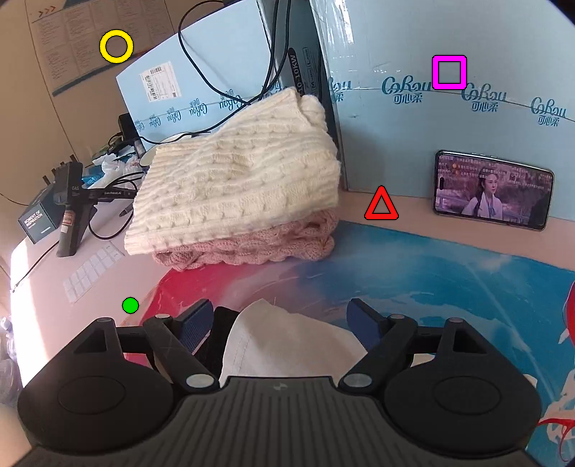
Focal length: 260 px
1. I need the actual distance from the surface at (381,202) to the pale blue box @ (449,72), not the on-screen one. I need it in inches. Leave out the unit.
7.2
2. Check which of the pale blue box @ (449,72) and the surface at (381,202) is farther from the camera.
surface at (381,202)
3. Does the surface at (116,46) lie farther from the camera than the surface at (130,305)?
yes
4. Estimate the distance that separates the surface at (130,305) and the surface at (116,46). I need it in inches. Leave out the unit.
86.8
